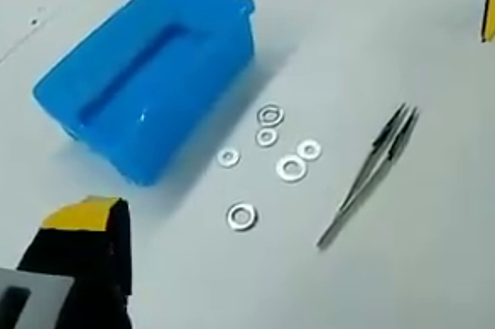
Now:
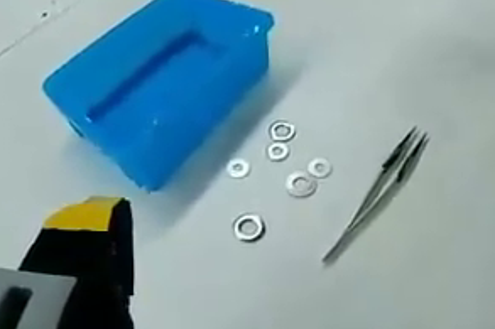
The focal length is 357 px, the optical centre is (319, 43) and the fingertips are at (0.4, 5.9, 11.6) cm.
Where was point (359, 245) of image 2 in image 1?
[353, 226]
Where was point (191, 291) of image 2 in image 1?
[189, 284]
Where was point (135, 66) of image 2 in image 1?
[122, 64]
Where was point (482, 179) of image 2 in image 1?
[475, 147]
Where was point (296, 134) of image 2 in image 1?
[284, 117]
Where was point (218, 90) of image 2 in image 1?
[204, 79]
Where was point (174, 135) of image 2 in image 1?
[163, 129]
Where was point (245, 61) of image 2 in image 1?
[229, 48]
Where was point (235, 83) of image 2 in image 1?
[221, 71]
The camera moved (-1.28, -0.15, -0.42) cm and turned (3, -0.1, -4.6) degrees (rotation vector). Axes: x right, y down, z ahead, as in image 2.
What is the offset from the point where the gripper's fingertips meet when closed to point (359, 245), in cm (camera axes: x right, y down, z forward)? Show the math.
In image 1: (353, 226)
Lens distortion: too large to triangulate
Depth by eye ≈ 19.0 cm
Right of the camera ≈ 2.4 cm
Down from the camera ≈ 12.2 cm
From the fingertips = (right, down, depth) − fingertips = (2.4, 12.2, 19.0) − (0.4, 5.9, 11.6) = (2.0, 6.3, 7.4) cm
Is that point where the fingertips would close? no
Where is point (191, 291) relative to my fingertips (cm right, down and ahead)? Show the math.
In image 1: (189, 284)
Lens distortion: too large to triangulate
Depth by eye ≈ 16.0 cm
Right of the camera ≈ -7.3 cm
Down from the camera ≈ 14.3 cm
From the fingertips = (right, down, depth) − fingertips = (-7.3, 14.3, 16.0) − (0.4, 5.9, 11.6) = (-7.7, 8.4, 4.4) cm
Is that point where the fingertips would close? no
